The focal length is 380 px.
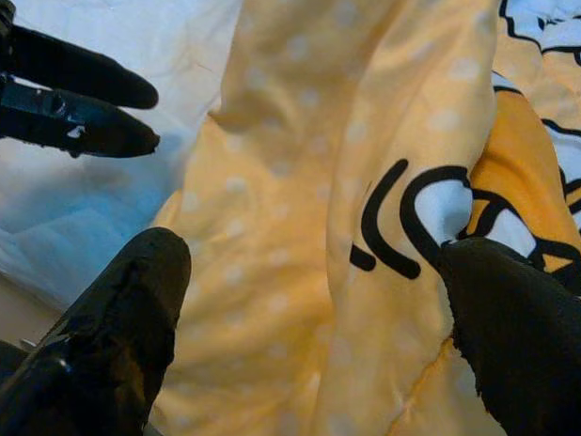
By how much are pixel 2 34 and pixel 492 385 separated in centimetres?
21.4

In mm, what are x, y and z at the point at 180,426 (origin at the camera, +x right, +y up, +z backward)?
(-72, -137, -250)

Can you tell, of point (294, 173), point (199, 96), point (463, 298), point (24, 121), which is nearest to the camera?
point (463, 298)

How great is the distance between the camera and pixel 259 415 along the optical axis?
20.1cm

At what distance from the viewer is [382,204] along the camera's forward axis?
0.441 ft

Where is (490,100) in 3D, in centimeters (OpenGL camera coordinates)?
(7.7, 4.5, -14.5)

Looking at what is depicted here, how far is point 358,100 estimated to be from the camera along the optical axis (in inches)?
6.69

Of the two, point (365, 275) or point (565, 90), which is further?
point (565, 90)

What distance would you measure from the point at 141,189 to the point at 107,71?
7.1cm

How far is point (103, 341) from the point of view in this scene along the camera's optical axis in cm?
6.0

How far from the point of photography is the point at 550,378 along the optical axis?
0.204 feet

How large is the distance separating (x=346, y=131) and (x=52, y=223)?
0.20 m

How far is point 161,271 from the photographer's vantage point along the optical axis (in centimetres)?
8.0

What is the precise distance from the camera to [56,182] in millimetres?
249

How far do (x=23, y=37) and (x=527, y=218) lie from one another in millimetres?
242

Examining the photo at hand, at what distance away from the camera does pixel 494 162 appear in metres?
0.16

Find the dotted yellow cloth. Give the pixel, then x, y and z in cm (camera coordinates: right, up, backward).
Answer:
[306, 228], at (0.8, -0.6, -19.8)

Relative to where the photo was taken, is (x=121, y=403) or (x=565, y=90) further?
(x=565, y=90)
